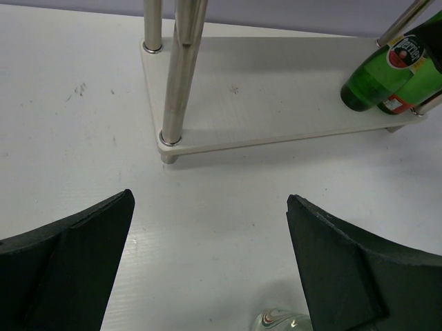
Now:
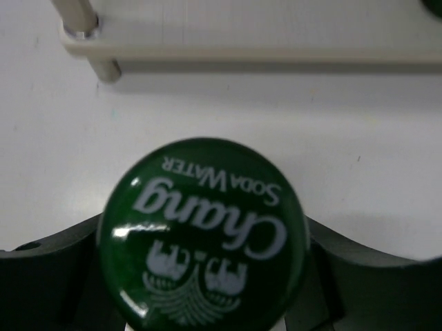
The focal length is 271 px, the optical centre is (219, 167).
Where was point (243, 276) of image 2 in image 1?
moved
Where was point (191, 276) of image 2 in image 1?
moved
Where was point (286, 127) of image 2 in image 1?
[283, 177]
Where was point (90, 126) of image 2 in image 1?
[165, 195]
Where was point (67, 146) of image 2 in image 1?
[154, 210]
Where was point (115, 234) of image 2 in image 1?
moved
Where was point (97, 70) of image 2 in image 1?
[167, 158]
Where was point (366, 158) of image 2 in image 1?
[329, 189]
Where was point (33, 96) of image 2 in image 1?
[121, 179]
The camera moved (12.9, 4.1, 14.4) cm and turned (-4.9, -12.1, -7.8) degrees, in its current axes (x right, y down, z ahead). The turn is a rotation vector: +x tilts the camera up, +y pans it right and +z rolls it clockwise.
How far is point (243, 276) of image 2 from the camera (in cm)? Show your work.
In image 1: it moved, so can't triangulate
Depth by eye ≈ 6.7 cm
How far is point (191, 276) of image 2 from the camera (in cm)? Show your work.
In image 1: it moved, so can't triangulate
Depth by eye ≈ 6.5 cm
